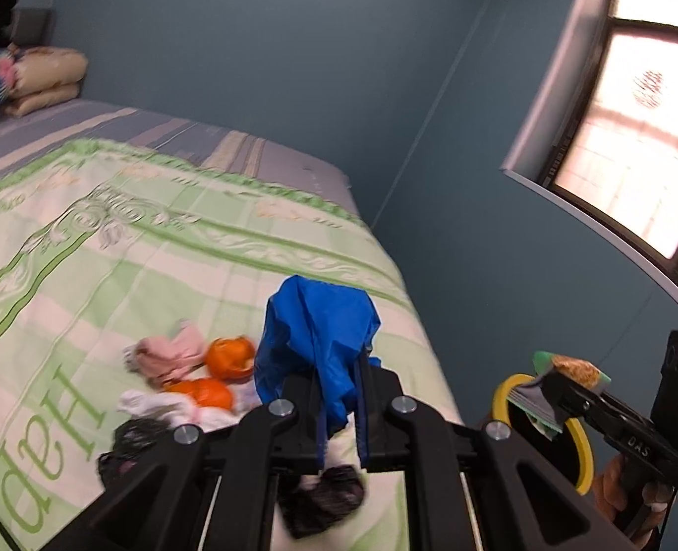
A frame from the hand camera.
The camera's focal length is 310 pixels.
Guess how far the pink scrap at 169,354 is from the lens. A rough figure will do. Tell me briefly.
It's 252 mm away.
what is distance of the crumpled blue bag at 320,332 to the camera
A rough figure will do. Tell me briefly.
Around 99 mm.
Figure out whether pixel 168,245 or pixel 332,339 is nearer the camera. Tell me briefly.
I'd say pixel 332,339.
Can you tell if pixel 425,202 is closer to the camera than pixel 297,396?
no
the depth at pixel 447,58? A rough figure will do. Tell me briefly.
I'd say 1309 mm.
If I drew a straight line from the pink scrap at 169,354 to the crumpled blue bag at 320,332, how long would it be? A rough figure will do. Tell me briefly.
Looks like 226 mm.
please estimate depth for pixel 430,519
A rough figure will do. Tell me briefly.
About 41 mm.
